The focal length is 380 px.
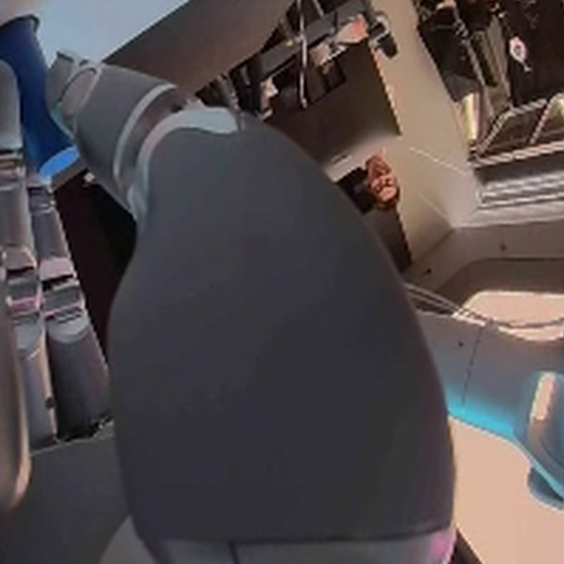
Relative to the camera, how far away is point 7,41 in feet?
0.279

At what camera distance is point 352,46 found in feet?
4.781

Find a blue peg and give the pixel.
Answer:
[24, 89]

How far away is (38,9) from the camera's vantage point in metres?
0.095

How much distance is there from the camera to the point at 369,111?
1.506 meters

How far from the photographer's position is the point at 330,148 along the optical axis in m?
1.517

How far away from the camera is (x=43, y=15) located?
101 mm
